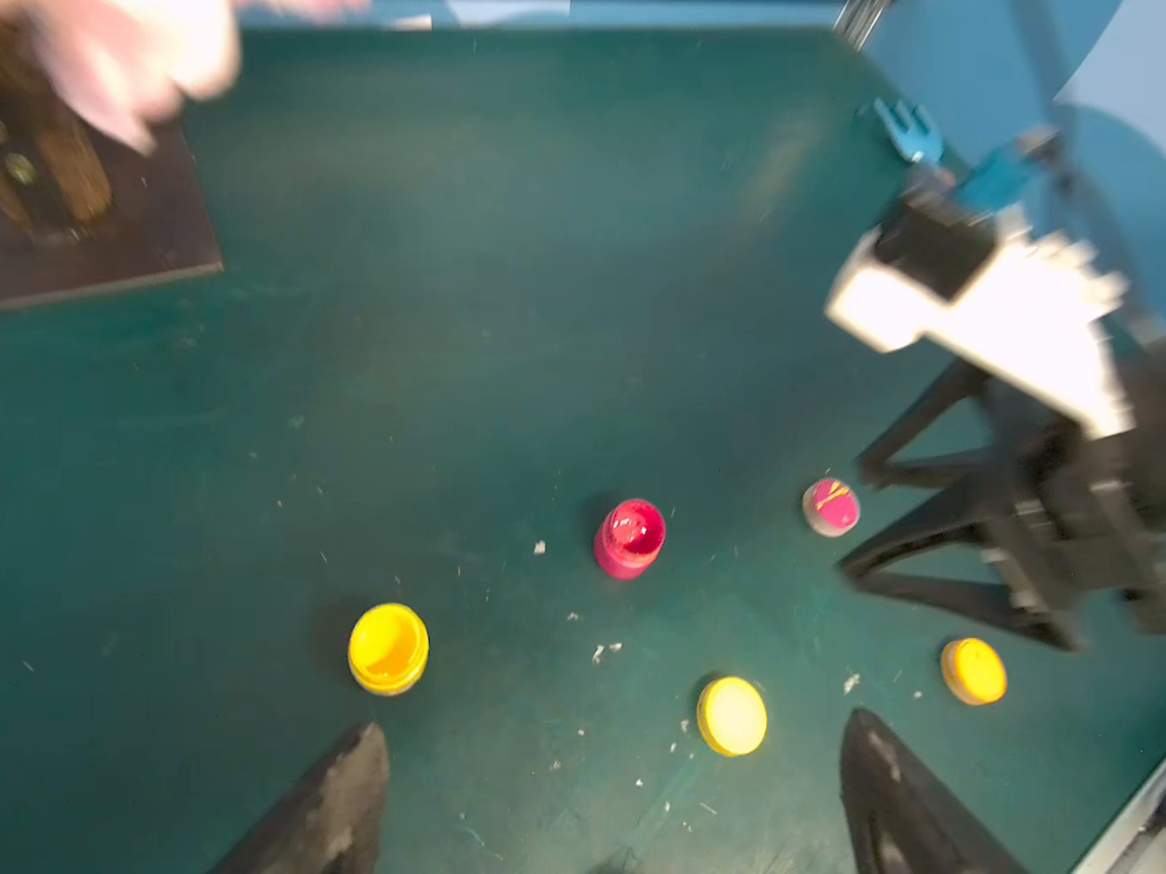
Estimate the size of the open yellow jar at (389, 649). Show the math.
Actual size ~ 3.4 cm
Endpoints: (349, 641), (427, 657)
Apparent size = sqrt((427 - 349)**2 + (657 - 641)**2) = 80 px
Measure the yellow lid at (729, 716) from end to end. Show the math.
Actual size ~ 3.7 cm
Endpoints: (695, 716), (768, 716)
Apparent size = 768 - 695 = 73 px
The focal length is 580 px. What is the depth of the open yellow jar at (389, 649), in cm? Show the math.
Depth = focal length * actual size / apparent size = 580 * 3.4 / 80 = 24.6 cm
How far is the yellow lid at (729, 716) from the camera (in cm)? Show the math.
Depth = focal length * actual size / apparent size = 580 * 3.7 / 73 = 29.4 cm
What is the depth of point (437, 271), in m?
0.38
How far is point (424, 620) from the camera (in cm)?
28.1
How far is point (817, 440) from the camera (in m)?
0.40
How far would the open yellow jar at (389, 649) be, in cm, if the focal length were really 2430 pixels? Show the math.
Depth = focal length * actual size / apparent size = 2430 * 3.4 / 80 = 103.3 cm
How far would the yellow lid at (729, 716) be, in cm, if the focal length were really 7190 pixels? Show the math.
Depth = focal length * actual size / apparent size = 7190 * 3.7 / 73 = 364.4 cm
